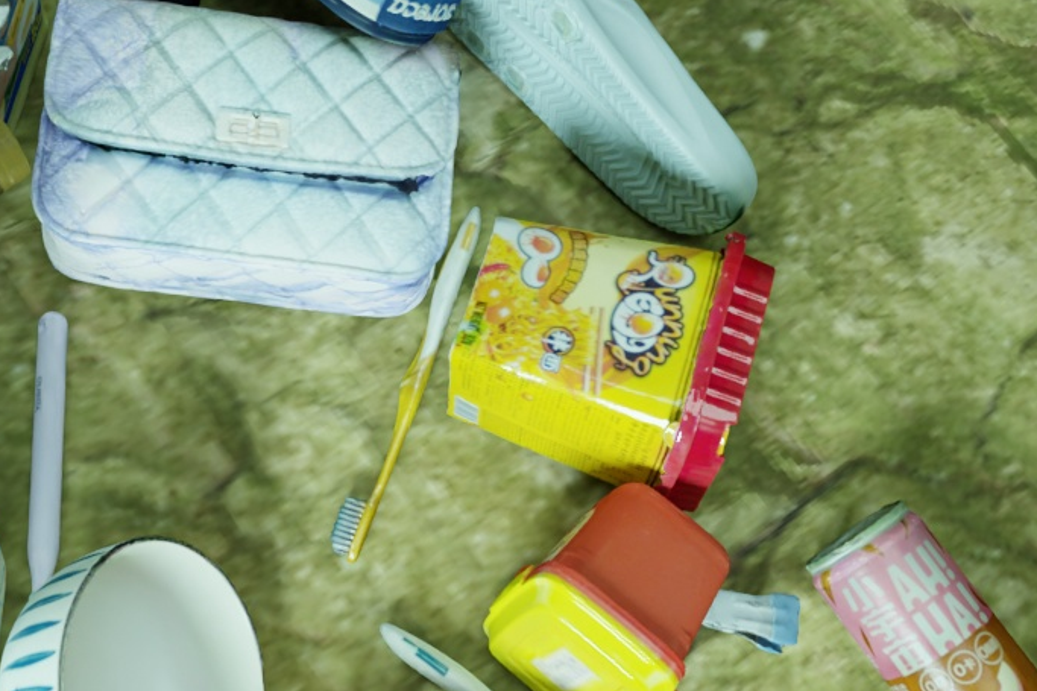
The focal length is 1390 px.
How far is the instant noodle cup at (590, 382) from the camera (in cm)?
63.1
